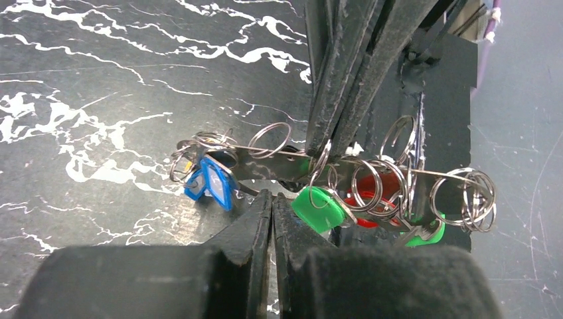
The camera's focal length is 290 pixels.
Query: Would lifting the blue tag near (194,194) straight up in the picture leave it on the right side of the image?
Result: no
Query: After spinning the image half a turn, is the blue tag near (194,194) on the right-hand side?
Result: yes
